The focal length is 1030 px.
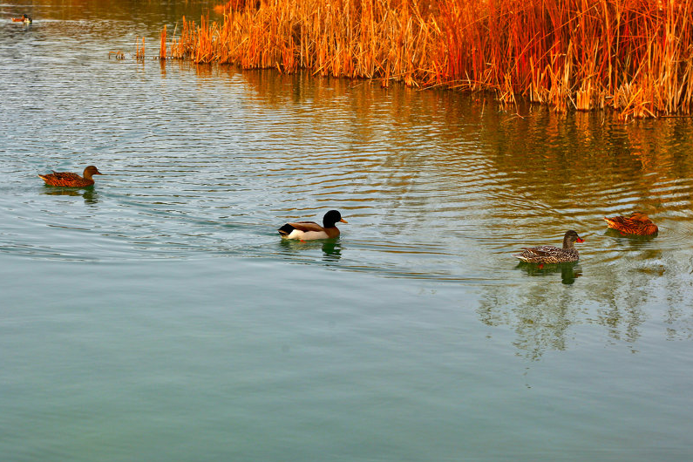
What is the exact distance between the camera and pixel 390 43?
19.1 m

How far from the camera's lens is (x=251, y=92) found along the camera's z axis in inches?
713

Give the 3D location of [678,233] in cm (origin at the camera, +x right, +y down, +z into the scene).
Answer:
(303, 2, 948)

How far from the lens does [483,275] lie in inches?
321

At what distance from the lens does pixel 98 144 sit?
13.1 metres

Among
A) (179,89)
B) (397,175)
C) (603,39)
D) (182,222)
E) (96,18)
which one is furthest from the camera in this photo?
(96,18)

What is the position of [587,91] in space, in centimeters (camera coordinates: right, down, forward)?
(361, -209, 1553)

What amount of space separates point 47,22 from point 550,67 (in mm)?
20336

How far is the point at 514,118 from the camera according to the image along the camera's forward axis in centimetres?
1541

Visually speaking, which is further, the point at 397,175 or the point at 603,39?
the point at 603,39

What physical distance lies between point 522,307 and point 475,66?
10288mm

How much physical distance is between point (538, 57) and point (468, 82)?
1.71m

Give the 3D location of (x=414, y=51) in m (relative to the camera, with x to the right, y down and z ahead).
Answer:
(1.24, -3.27, 18.77)

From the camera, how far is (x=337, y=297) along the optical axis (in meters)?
7.63

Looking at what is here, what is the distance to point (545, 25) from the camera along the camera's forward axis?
1570cm

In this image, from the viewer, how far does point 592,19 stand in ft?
49.8

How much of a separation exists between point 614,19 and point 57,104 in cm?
864

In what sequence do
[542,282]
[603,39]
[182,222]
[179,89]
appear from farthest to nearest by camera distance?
[179,89] → [603,39] → [182,222] → [542,282]

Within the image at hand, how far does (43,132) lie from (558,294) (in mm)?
8474

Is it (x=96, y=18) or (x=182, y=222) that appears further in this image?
(x=96, y=18)

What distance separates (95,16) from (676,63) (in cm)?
2324

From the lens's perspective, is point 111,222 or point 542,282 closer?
point 542,282

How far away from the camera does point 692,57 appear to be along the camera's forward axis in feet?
50.5
